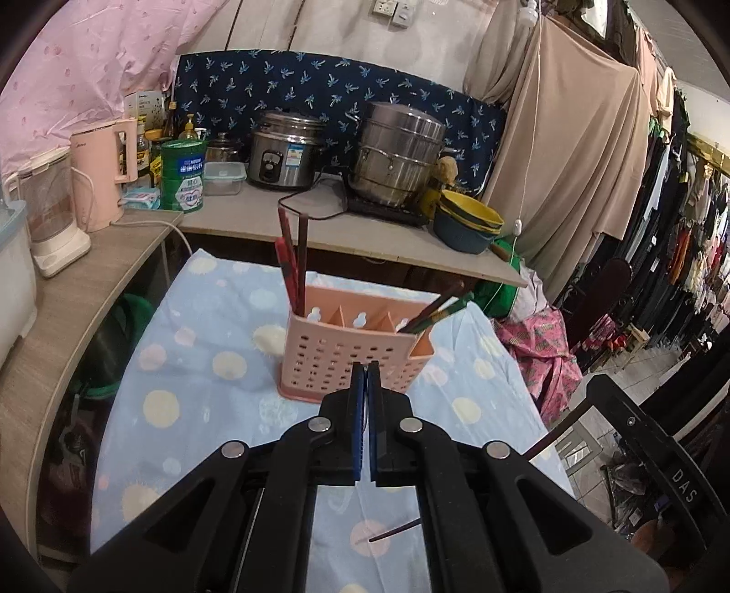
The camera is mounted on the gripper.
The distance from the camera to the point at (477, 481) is 6.9cm.
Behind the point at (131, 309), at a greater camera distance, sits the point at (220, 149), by 28.4cm.
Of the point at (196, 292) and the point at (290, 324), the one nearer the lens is the point at (290, 324).
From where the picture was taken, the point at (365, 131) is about 75.1cm away.
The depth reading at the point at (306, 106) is 90.6cm.
